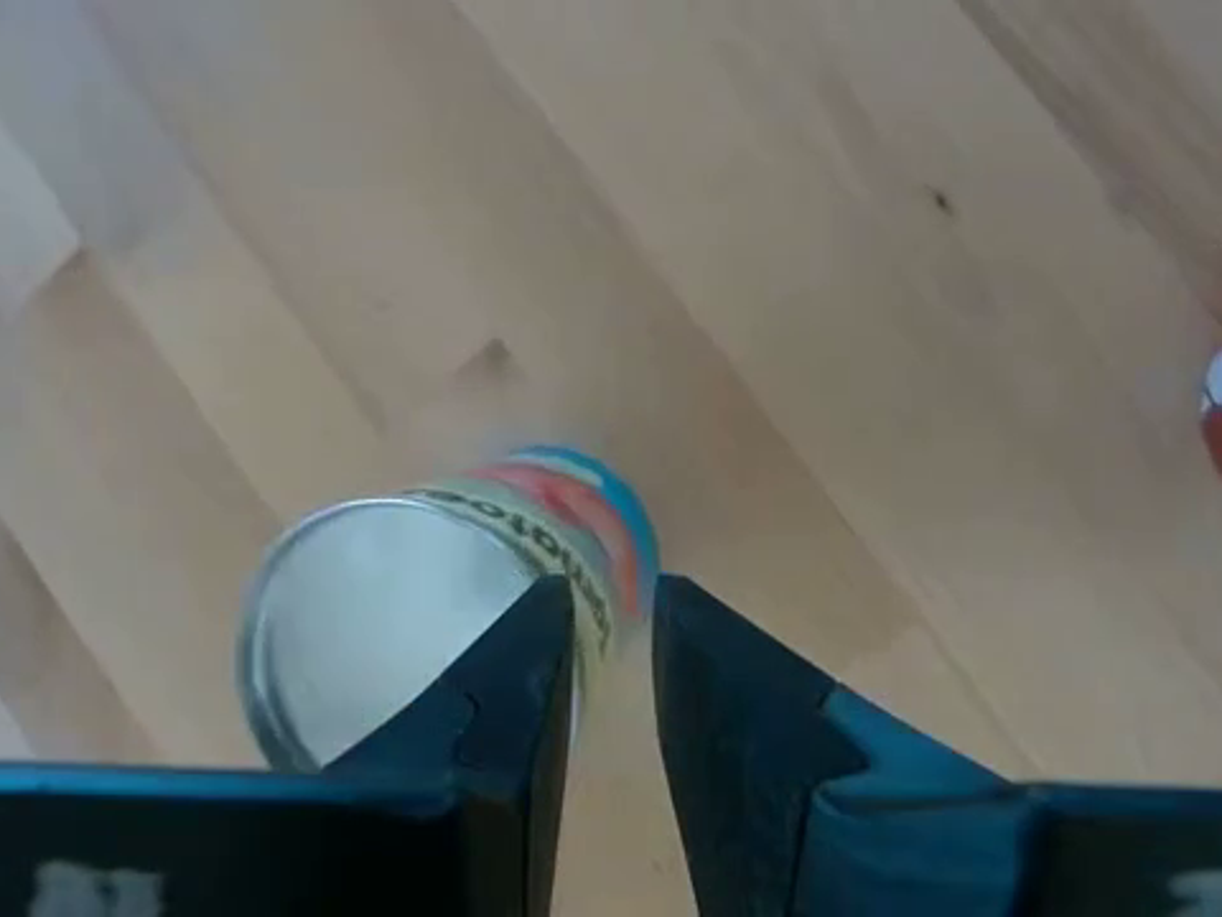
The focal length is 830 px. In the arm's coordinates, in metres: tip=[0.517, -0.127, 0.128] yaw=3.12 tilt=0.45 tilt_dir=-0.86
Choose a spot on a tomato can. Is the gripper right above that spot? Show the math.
Tomato can: pixel (411, 607)
Spot straight below the gripper: (708, 527)
Offset right in the picture ~ -0.041 m
Offset up in the picture ~ -0.007 m
Picture right, in the arm's axes = (cos(yaw), sin(yaw)) = (cos(3.12), sin(3.12)) = (-1.000, 0.022)
Picture up, in the arm's axes = (-sin(yaw), cos(yaw)) = (-0.022, -1.000)
Move = offset right * picture right + offset up * picture up = -0.041 * (-1.000, 0.022) + (-0.007) * (-0.022, -1.000) = (0.041, 0.006) m
Target = tip + move = (0.517, -0.127) + (0.041, 0.006) = (0.558, -0.121) m
Length of the move = sqrt(0.041**2 + 0.006**2) = 0.041 m
Lined up (within 0.02 m)? 0.041 >= 0.02, so no
